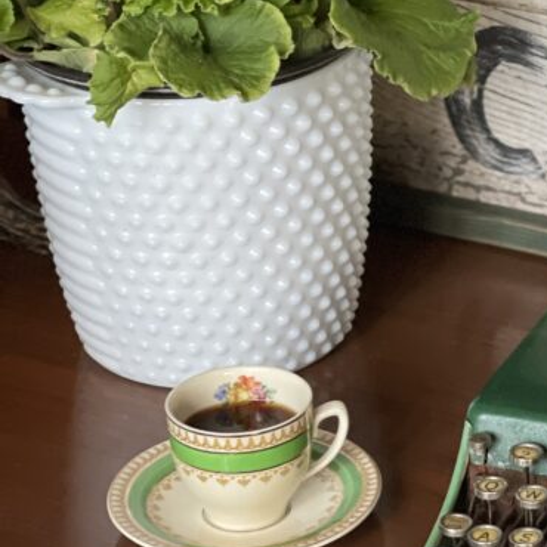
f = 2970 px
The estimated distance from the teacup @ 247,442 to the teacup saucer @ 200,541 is 0.2 ft.
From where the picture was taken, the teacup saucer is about 4.3 ft away.
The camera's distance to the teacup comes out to 4.3 ft.
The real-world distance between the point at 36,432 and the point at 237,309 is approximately 0.4 ft.
